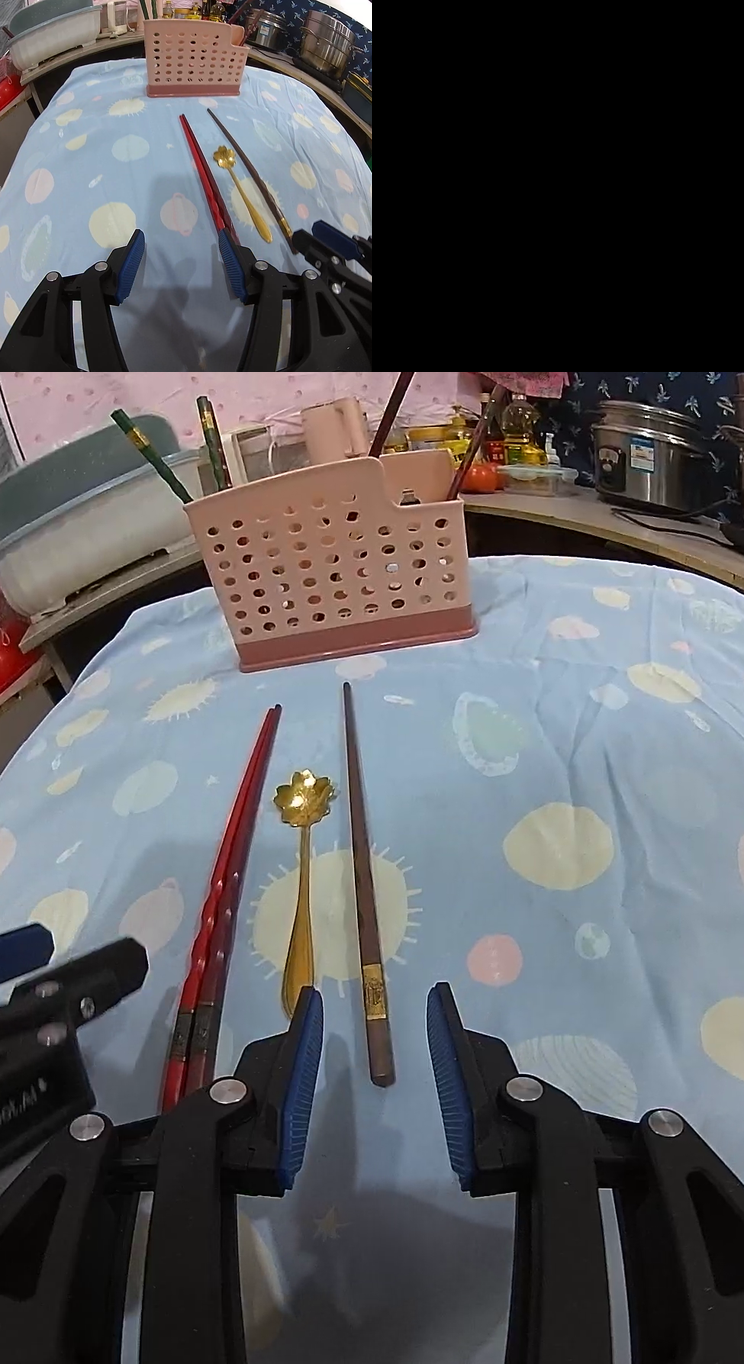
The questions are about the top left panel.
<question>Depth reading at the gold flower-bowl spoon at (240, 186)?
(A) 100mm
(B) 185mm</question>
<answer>B</answer>
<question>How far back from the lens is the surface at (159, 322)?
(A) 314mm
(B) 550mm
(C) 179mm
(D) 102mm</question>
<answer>D</answer>
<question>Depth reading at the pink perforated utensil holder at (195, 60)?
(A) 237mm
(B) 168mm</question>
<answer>A</answer>
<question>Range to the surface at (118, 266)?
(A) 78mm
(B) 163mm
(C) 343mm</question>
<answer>A</answer>
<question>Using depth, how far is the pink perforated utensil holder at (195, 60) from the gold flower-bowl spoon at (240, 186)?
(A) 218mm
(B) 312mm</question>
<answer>A</answer>
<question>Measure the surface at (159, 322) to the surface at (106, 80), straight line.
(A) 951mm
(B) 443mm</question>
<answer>B</answer>
